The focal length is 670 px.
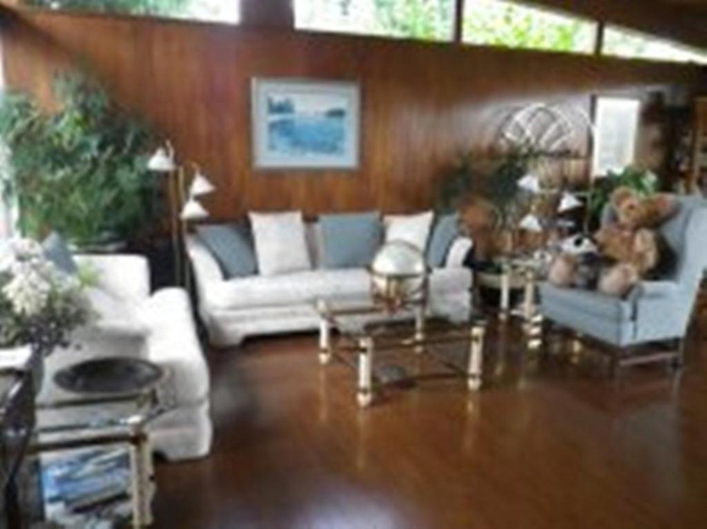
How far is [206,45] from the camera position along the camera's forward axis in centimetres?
519

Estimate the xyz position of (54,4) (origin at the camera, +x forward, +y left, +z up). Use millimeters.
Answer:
(4773, 2140, 1866)

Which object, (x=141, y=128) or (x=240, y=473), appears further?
(x=141, y=128)

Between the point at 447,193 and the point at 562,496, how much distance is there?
362 centimetres

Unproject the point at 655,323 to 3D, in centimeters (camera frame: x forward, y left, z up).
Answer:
(429, -194, -38)

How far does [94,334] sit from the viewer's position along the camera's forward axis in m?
2.97

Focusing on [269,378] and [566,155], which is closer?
[269,378]

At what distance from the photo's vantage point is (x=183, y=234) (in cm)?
514

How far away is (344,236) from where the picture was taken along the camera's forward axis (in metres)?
5.29

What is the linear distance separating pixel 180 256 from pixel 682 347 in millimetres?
3698

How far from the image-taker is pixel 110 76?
4.95 m

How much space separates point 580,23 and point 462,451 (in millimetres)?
5000

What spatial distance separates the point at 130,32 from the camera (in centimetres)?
495

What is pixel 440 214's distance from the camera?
595 centimetres

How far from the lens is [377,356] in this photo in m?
4.51

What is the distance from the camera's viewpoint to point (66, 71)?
477 centimetres

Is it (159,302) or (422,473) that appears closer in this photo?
(422,473)

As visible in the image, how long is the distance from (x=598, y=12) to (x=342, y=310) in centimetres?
426

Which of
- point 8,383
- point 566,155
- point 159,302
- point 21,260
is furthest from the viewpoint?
point 566,155

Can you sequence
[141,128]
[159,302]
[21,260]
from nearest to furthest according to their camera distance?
[21,260]
[159,302]
[141,128]

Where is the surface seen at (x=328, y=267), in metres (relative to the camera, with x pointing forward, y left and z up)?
(5.25, 0.20, -0.02)

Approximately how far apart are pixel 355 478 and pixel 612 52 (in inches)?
221

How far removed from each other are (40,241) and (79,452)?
2.23 meters
